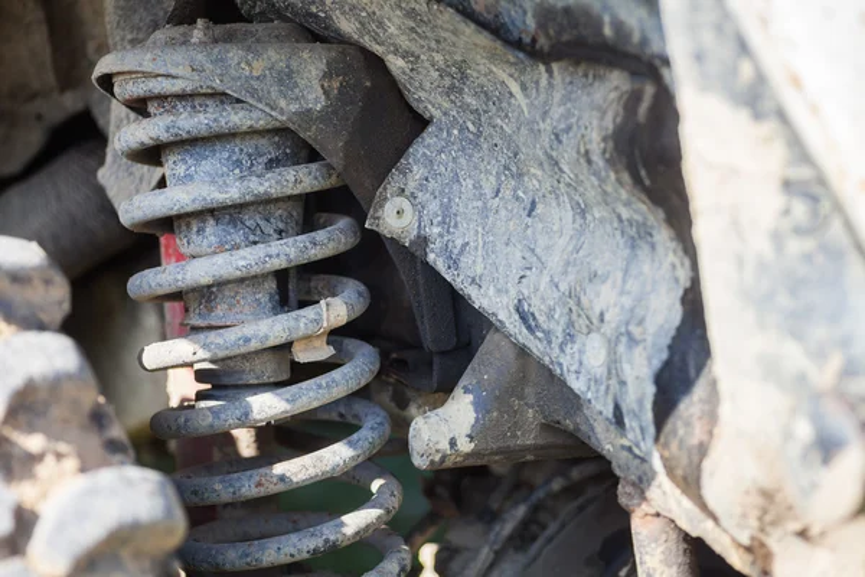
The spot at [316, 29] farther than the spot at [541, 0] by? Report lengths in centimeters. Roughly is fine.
approx. 17cm
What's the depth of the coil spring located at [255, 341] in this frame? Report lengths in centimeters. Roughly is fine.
approx. 93cm
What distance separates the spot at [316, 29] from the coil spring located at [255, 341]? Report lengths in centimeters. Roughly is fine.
approx. 20cm
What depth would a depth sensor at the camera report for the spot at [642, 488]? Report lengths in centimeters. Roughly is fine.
approx. 88cm
